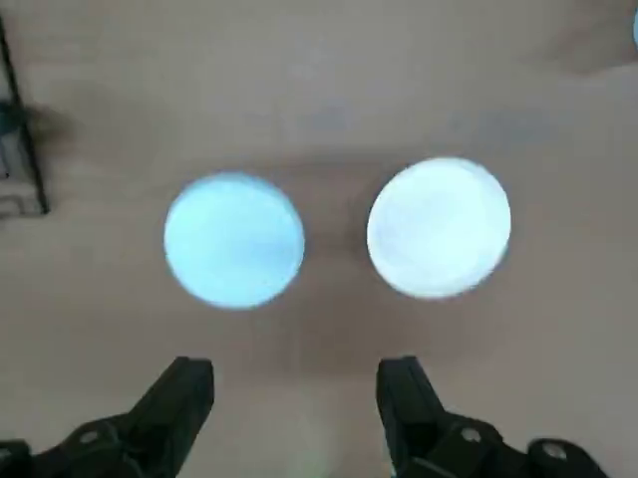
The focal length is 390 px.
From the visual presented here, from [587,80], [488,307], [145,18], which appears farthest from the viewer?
[488,307]

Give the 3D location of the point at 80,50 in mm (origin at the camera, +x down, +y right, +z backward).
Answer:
(-217, -272, -429)

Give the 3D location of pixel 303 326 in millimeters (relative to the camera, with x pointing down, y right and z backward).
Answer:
(119, -27, -552)

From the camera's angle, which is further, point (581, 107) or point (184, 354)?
point (184, 354)

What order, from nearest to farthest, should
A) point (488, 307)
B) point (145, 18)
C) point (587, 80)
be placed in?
point (145, 18)
point (587, 80)
point (488, 307)

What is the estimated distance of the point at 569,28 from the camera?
1.435ft

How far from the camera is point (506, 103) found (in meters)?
0.461

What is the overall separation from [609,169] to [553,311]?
0.208 metres

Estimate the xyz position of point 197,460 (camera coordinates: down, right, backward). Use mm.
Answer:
(360, -205, -631)

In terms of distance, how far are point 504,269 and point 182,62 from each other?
48.9 centimetres

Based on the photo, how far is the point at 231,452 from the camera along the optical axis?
628 millimetres

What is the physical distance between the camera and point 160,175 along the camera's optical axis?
18.76 inches

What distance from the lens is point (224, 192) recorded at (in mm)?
460

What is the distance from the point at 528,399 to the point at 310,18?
25.07 inches

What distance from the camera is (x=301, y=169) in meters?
0.480

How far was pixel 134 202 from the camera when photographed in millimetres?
486

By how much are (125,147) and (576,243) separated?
1.977 feet

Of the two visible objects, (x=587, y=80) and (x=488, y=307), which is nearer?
(x=587, y=80)

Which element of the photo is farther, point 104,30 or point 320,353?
point 320,353

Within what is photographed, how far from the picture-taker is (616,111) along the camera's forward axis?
46.8 centimetres

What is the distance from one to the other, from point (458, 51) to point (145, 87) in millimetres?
364

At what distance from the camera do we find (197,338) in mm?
554

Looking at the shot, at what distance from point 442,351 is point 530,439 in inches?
9.81
